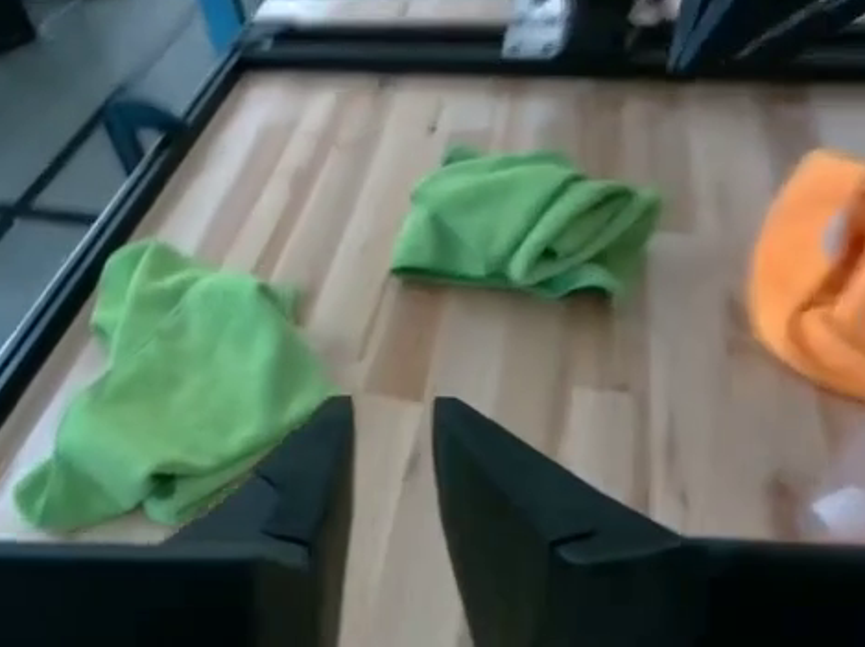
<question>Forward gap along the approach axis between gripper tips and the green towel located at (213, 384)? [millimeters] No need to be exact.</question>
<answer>roughly 241 mm</answer>
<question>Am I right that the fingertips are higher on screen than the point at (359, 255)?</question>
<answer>no</answer>
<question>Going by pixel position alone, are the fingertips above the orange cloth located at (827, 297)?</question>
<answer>no</answer>
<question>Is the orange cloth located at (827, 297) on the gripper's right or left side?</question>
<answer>right</answer>
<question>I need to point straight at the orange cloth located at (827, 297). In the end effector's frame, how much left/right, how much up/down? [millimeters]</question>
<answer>280 mm right, 52 mm down</answer>
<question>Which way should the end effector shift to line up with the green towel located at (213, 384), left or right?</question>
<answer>left</answer>
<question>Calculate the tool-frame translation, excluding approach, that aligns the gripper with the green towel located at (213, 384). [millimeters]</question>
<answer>94 mm left, 107 mm down</answer>
